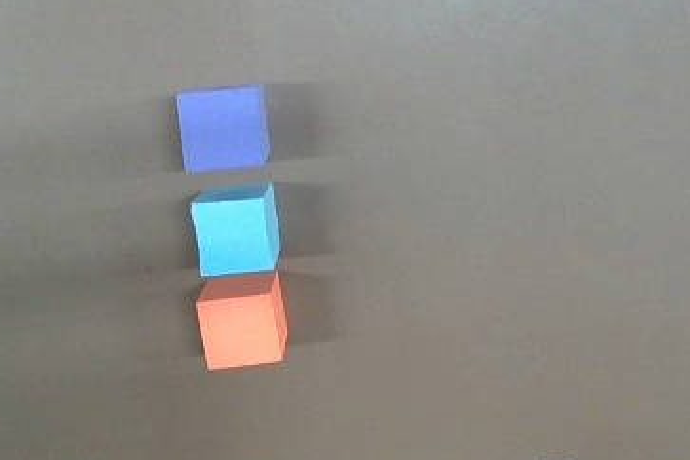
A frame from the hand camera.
1. Does the orange block located at [240, 308] fall inside the right half of the frame?
A. yes
B. no
B
2. If the image is split into two equal columns numbered 0 and 1 from the right, which holds the orange block located at [240, 308], column 1 or column 0?
A. column 0
B. column 1
B
